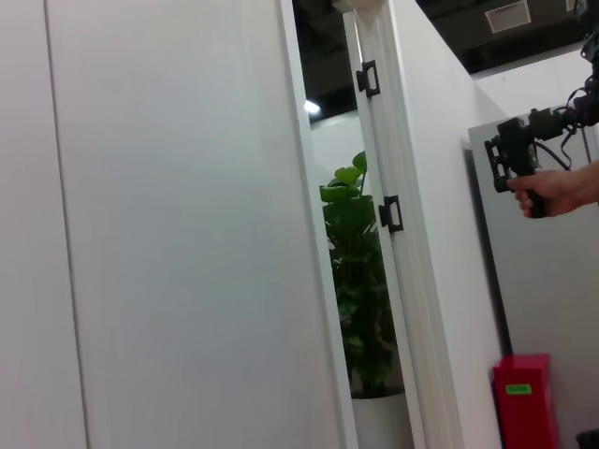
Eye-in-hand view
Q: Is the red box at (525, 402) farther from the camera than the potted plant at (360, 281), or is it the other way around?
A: potted plant
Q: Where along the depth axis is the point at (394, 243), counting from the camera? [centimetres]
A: 189.7
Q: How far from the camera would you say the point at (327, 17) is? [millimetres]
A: 5019
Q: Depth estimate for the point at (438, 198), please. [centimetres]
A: 205.8
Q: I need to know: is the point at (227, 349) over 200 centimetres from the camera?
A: No.
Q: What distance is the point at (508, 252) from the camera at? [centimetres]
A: 272.0
